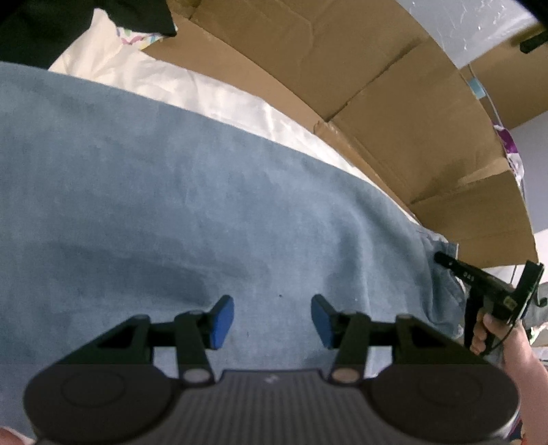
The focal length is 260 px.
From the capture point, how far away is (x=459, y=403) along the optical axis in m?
0.038

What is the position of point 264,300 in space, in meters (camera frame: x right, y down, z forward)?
(-0.006, 0.045, 0.177)

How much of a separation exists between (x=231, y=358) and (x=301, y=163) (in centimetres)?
18.1

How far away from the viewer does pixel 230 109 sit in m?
0.228

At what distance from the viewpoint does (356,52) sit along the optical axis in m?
0.273

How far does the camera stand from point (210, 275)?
6.36 inches

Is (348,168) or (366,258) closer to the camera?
(366,258)

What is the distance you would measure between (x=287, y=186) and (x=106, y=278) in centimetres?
16.0

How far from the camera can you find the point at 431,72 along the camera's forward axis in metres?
0.249

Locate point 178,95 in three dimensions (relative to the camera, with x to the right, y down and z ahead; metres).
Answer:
(-0.087, -0.128, 0.198)

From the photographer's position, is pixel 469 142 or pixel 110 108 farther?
pixel 469 142

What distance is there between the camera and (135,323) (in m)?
0.083

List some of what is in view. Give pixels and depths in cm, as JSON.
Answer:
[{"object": "jeans", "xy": [171, 188], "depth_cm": 16.2}]

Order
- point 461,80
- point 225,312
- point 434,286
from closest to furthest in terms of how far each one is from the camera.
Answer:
1. point 225,312
2. point 461,80
3. point 434,286

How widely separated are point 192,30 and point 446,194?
0.472m

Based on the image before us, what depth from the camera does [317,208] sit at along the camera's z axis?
23.3 centimetres

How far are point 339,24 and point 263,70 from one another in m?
0.132

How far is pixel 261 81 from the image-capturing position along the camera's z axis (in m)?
0.308
